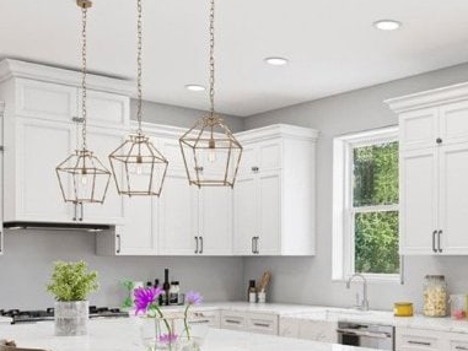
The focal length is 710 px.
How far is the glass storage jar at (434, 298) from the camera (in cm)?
525.8
